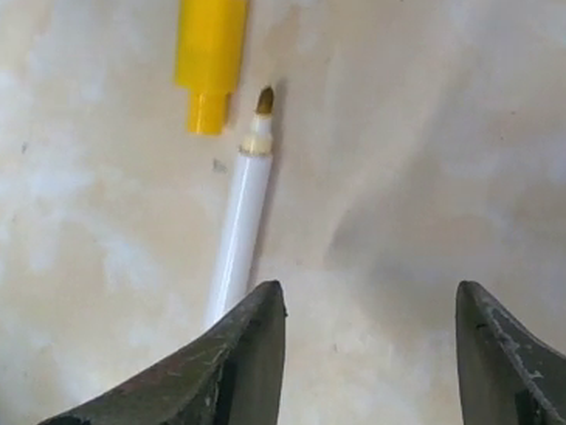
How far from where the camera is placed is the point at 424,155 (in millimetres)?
157

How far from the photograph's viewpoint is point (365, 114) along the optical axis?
16.1 cm

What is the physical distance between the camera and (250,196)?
17.8cm

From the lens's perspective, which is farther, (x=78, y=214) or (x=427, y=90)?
(x=78, y=214)

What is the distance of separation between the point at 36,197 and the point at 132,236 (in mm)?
34

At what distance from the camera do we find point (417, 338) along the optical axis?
0.167m

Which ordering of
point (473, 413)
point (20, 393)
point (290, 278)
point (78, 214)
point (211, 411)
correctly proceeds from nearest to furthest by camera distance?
point (211, 411), point (473, 413), point (290, 278), point (78, 214), point (20, 393)

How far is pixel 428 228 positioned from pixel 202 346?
74 millimetres

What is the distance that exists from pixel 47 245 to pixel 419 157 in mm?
117

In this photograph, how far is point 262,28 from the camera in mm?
168

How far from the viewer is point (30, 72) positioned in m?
0.201

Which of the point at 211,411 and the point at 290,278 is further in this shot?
the point at 290,278

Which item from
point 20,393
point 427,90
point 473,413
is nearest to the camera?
point 473,413

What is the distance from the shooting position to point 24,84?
203 mm

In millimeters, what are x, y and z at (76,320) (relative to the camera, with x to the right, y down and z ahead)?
(-60, 32, 212)

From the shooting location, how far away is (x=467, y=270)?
158 millimetres

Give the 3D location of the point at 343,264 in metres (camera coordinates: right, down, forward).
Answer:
(0.016, 0.013, 0.172)

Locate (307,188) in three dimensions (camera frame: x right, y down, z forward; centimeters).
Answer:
(0.7, -0.6, 17.2)

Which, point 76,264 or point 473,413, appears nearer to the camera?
point 473,413

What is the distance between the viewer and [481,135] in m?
0.150

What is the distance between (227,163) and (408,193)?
0.049 meters

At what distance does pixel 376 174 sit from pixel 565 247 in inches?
1.90

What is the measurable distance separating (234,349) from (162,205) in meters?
0.096
